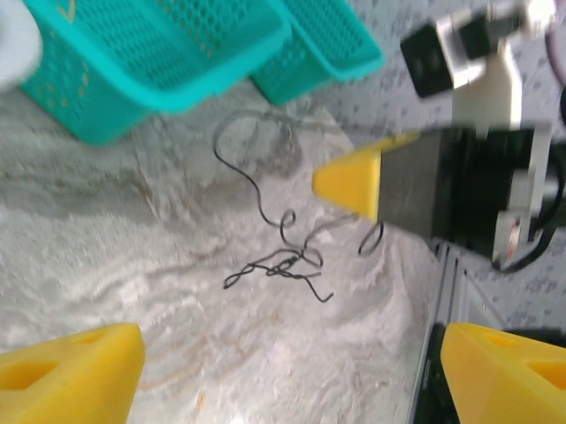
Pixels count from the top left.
Quick one: fingertip distance to the teal basket at pixel column 125, row 61? Round it.
=> roughly 33 cm
